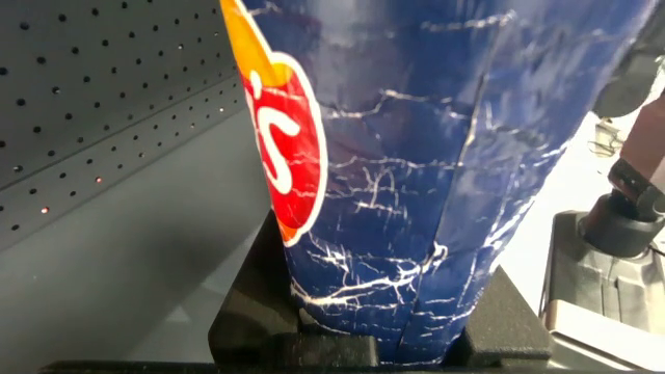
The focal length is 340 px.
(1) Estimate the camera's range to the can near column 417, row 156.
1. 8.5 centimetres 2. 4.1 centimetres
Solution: 2
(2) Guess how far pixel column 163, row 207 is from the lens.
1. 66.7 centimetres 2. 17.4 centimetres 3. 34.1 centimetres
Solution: 3
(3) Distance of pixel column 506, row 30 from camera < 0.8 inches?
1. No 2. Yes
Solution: 1
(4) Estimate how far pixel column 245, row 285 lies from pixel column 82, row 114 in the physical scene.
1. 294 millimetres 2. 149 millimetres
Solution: 1
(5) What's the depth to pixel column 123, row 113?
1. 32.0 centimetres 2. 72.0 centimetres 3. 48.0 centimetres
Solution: 1
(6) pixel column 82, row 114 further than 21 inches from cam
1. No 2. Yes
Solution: 1
